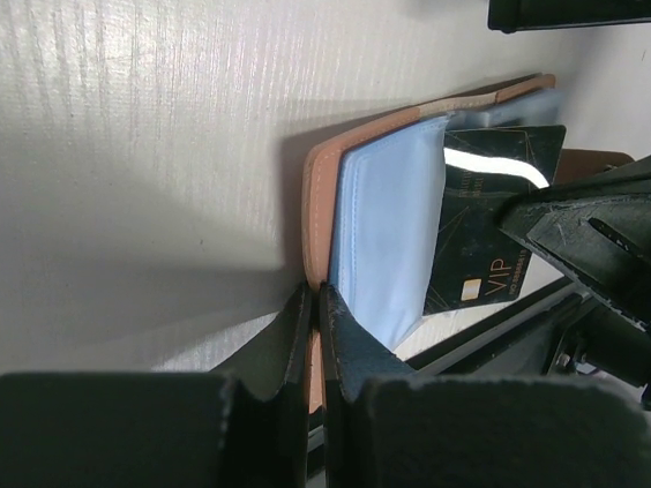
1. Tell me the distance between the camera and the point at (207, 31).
3.8 inches.
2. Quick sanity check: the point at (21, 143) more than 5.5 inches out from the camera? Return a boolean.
False
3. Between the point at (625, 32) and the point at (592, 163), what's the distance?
3.8 inches.
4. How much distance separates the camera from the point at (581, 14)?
4.7 inches.
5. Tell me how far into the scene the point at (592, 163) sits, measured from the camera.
9.1 inches.
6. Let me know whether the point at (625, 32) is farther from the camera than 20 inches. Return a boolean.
False
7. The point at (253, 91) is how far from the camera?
4.3 inches.
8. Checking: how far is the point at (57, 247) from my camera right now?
3.6 inches.
